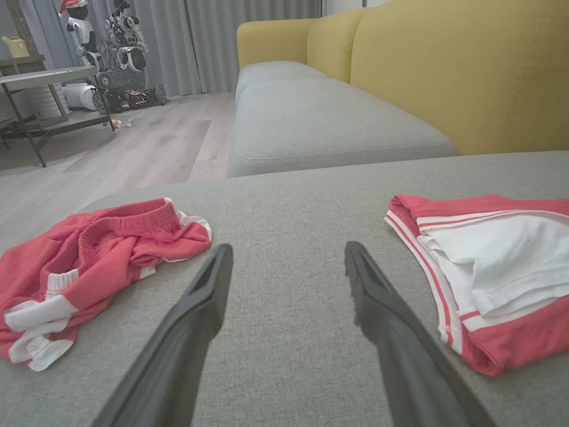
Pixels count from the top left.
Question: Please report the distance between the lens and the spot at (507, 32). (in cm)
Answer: Around 59.0 centimeters.

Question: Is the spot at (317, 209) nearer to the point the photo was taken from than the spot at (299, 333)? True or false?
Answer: False.

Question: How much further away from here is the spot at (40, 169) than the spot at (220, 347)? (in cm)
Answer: Around 140.8 centimeters.

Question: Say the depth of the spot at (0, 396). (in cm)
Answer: Around 19.2 centimeters.

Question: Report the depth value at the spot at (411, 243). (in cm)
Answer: Around 28.3 centimeters.

